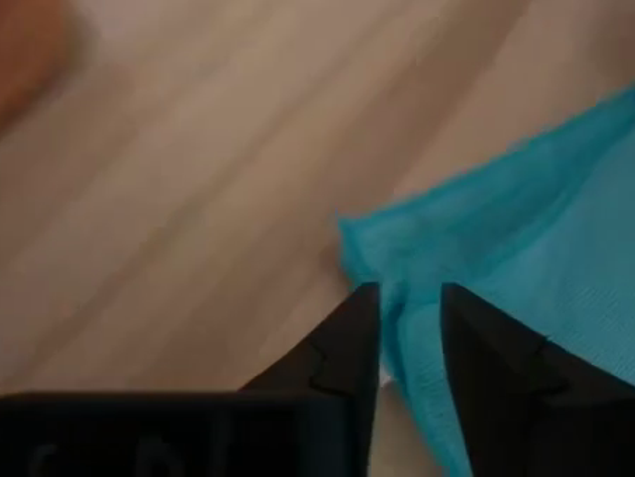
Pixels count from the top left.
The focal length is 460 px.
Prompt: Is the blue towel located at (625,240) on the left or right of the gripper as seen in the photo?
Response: Right

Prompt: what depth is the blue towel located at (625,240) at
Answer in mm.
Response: ~196 mm

